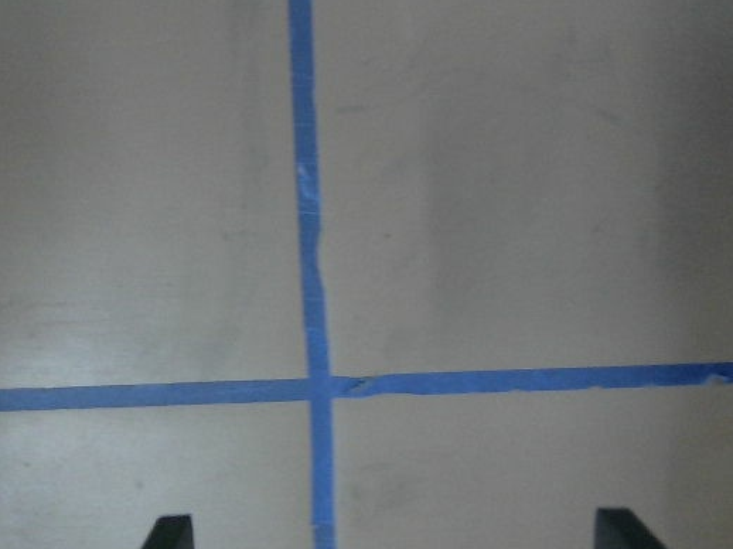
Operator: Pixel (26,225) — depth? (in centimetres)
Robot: 27.3 cm
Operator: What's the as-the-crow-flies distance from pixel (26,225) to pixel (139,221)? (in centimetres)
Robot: 4.8 cm
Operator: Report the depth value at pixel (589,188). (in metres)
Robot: 0.289 m
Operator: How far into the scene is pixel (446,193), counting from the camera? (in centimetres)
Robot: 28.5 cm
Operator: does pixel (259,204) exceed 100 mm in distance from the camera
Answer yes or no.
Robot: Yes
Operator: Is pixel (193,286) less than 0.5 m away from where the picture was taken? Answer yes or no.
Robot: Yes
